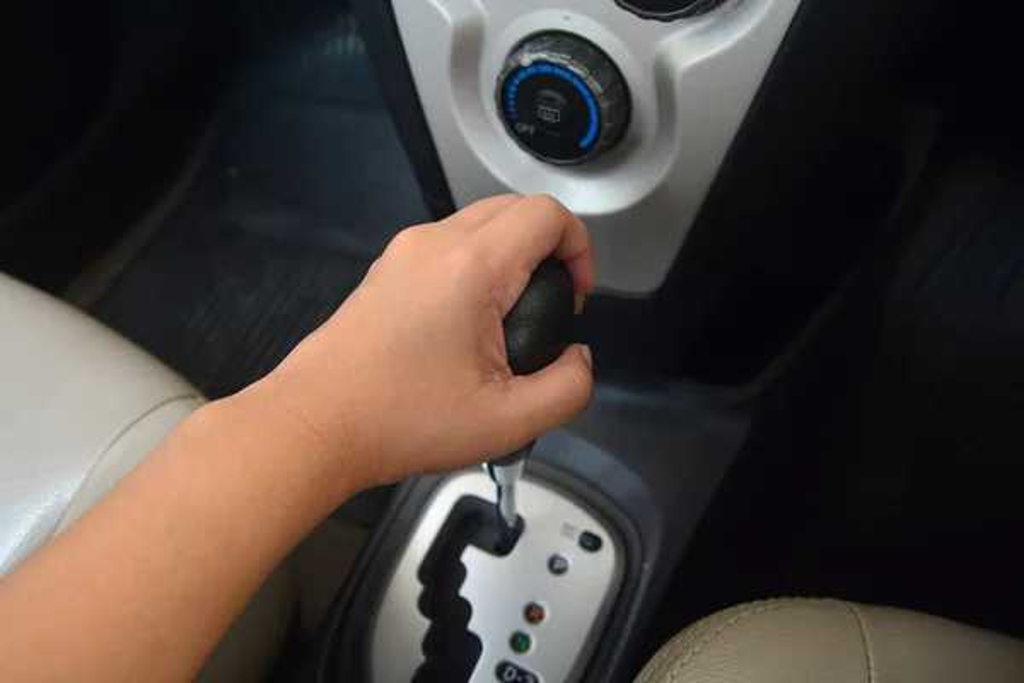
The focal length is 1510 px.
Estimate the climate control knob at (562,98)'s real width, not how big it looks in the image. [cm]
5.7 cm.

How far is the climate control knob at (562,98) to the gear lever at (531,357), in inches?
4.9 in.

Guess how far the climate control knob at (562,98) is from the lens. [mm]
699 mm.

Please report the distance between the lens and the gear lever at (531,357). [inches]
26.6 in.

